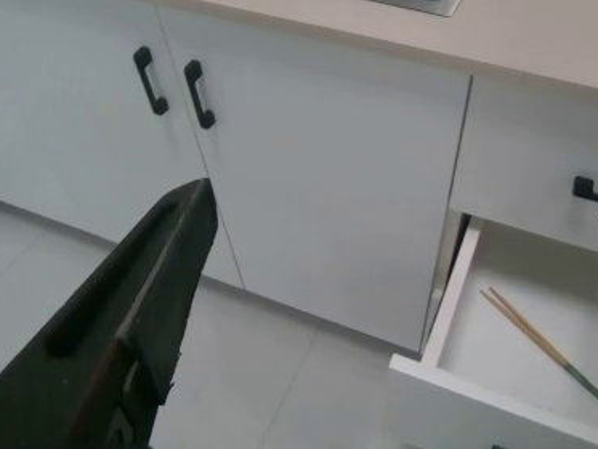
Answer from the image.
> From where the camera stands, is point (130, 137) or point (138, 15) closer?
point (138, 15)
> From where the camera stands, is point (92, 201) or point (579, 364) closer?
point (579, 364)
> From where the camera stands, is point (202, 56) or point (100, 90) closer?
point (202, 56)
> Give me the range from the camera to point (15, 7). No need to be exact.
approximately 789mm
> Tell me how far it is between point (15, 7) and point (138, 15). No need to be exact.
approximately 226mm
